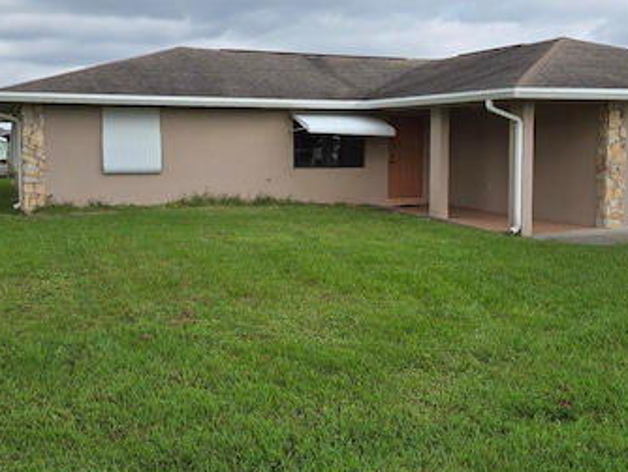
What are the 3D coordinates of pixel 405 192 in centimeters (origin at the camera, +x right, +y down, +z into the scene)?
(231, -110, 1893)

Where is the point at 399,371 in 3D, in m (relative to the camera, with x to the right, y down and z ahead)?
(0.63, 0.98, 5.54)

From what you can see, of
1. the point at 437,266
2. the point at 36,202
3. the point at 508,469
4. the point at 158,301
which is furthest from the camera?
the point at 36,202

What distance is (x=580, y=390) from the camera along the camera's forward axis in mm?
5069

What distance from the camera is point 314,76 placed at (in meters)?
19.6

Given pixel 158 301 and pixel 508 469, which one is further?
pixel 158 301

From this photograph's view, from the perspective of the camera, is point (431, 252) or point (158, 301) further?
point (431, 252)

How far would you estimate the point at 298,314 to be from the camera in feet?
23.1

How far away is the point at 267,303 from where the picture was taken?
24.5 feet

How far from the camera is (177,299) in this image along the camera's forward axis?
25.0 ft

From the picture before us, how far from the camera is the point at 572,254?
33.6 feet

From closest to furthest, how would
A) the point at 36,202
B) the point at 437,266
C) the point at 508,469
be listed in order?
the point at 508,469 < the point at 437,266 < the point at 36,202

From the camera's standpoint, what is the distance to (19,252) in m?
10.4

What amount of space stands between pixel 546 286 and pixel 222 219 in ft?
24.4

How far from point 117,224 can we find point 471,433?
9993 millimetres

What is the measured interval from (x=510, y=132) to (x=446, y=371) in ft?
33.2

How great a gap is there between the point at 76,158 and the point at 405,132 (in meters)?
7.82

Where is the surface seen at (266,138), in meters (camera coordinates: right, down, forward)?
(-1.10, -2.28, 17.48)

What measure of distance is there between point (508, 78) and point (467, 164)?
16.0 ft

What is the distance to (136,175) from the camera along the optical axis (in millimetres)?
16771

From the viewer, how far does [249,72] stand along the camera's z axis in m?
18.8

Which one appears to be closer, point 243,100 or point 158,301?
point 158,301

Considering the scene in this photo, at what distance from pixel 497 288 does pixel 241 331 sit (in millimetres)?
2990
